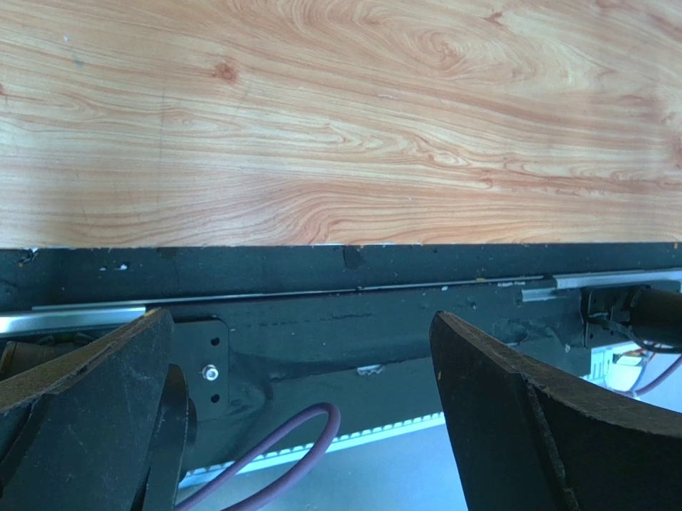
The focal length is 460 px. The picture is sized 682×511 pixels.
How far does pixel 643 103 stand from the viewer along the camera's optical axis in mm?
563

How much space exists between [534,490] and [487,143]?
392 millimetres

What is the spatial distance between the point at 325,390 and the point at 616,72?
0.47 metres

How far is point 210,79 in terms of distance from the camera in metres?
0.29

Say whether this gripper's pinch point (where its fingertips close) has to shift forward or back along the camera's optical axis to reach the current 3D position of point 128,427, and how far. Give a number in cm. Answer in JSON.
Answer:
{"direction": "back", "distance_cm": 4.1}

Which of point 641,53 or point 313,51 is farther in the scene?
point 641,53

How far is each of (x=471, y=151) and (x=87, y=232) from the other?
1.058ft

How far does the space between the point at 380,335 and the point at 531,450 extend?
30.3 cm

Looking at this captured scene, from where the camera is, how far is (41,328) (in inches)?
9.87

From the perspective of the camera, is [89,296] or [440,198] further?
[440,198]

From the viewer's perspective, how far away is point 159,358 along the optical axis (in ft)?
0.43

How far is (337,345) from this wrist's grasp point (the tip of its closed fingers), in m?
0.22

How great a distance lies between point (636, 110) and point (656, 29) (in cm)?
9.7

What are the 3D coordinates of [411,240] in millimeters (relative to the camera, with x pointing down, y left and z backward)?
(-12, -59, -396)

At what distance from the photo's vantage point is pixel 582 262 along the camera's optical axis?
54.5 cm

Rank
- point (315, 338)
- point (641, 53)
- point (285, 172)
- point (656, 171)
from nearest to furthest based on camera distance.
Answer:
point (285, 172), point (315, 338), point (641, 53), point (656, 171)

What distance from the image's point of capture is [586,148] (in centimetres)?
51.4

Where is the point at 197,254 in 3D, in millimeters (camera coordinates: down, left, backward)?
(-1, 100, -314)

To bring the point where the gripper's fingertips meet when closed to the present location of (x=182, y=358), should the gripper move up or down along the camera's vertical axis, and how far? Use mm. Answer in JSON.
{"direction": "down", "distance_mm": 47}

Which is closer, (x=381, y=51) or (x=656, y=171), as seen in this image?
(x=381, y=51)

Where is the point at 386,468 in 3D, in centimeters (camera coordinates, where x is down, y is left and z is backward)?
(18.9, -4.0, -41.0)

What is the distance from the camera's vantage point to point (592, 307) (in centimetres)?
53.3

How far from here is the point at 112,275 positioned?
0.940 feet

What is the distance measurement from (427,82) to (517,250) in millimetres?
201

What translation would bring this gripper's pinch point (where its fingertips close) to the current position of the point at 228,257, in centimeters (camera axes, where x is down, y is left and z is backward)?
(-1.9, 6.8, -17.7)

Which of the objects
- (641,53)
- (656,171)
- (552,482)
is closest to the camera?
(552,482)

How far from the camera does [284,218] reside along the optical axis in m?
0.33
